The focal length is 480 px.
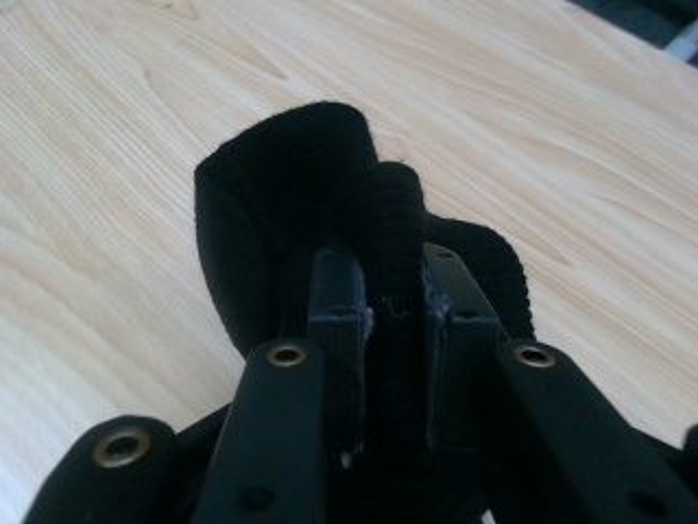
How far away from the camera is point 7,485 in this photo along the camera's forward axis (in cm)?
15.3

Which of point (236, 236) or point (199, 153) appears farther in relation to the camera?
point (199, 153)

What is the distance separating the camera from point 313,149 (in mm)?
103

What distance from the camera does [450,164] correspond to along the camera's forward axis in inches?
9.56

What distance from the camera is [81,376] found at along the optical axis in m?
0.173

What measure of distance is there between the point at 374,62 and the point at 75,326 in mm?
208

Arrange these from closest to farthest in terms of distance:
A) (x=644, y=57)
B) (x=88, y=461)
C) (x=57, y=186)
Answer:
(x=88, y=461), (x=57, y=186), (x=644, y=57)

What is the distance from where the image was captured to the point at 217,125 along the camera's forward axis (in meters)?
0.238

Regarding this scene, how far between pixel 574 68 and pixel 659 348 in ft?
0.581

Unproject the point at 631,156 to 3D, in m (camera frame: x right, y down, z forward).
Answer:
(0.153, -0.057, 0.260)

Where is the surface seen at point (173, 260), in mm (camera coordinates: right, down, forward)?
(-75, 0, 200)

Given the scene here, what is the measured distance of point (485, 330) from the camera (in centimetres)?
7.3

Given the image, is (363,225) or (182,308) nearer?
(363,225)

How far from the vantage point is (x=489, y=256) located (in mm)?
99

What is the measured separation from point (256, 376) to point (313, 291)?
21 millimetres

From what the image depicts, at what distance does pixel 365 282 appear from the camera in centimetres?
8.7

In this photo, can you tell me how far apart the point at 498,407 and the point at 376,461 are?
23 mm

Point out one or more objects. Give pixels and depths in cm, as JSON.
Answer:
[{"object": "black sock", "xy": [310, 206], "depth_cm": 9.9}]
